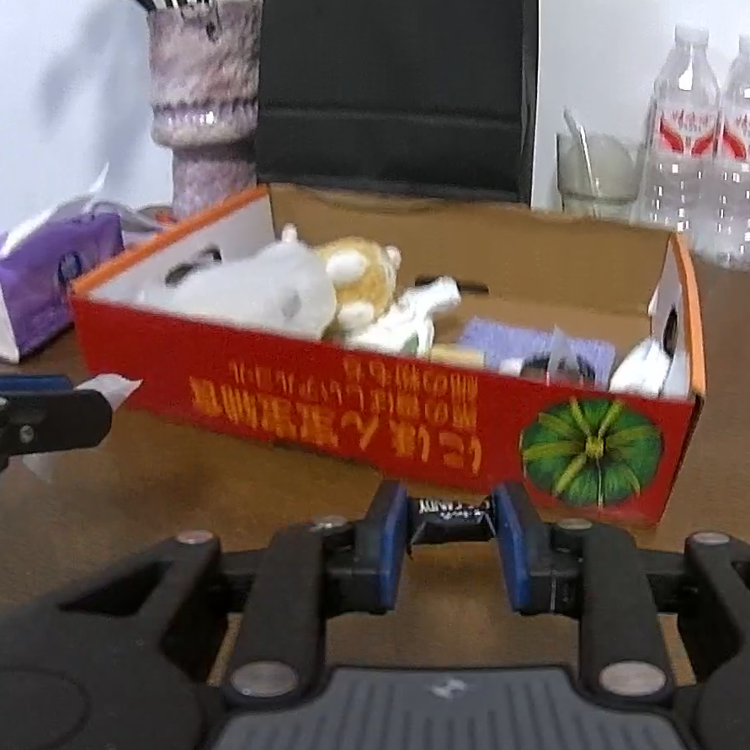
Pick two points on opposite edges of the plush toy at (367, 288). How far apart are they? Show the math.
Physical size ≈ 5.1 cm
Edges: (354, 237), (376, 319)
Apparent size = sqrt((376 - 354)^2 + (319 - 237)^2) = 85 px
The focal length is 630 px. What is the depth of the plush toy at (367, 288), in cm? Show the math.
Distance = focal length * physical size / apparent size = 630 * 5.1 / 85 = 37.8 cm
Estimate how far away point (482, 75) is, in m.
0.481
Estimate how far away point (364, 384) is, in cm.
26.5
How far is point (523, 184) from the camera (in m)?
0.525
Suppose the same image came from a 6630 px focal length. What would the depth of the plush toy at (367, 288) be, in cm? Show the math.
Distance = focal length * physical size / apparent size = 6630 * 5.1 / 85 = 397.8 cm
